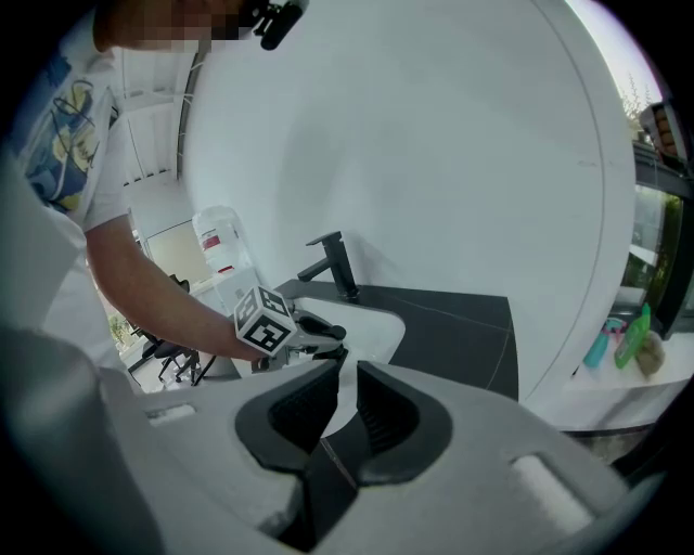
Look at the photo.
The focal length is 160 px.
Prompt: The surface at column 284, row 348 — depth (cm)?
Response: 24.4

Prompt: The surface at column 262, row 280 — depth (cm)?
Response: 102.1

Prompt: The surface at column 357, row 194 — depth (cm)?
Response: 39.1

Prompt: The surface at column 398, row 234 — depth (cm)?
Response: 37.8

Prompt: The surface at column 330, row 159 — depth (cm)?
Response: 38.5

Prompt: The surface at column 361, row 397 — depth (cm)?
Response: 9.4

